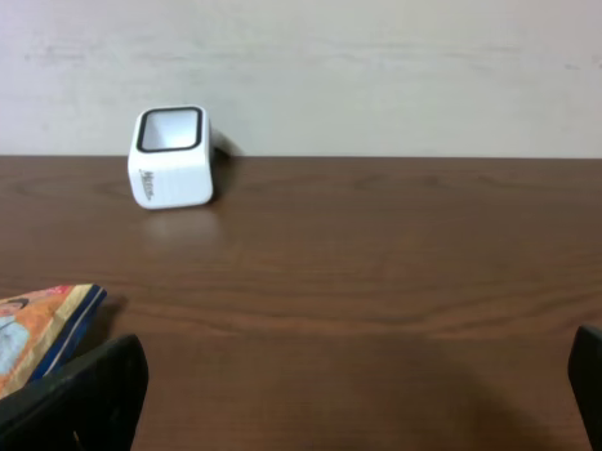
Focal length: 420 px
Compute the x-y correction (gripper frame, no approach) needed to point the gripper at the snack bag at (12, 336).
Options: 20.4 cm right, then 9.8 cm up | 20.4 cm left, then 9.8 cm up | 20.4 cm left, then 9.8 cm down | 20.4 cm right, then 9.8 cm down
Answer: 20.4 cm left, then 9.8 cm down
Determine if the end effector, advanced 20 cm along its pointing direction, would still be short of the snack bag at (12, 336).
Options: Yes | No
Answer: No
